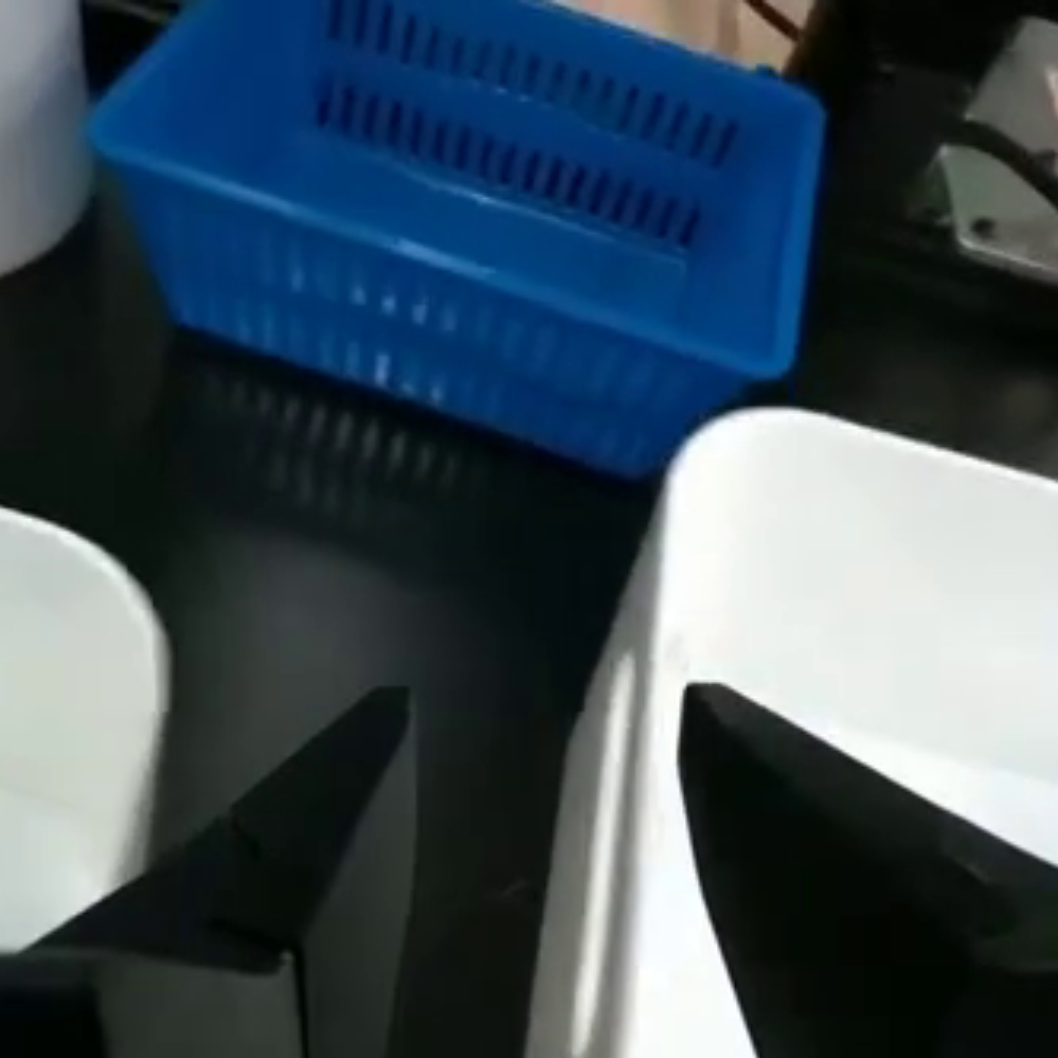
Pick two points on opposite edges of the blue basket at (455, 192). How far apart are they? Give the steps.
Actual size ≈ 15.2 cm
Edges: (109, 89), (800, 308)
Size in the image = √((800 - 109)² + (308 - 89)²) = 725 px
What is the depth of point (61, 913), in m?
0.178
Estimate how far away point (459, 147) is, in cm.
30.3
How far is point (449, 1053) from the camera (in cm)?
18.0
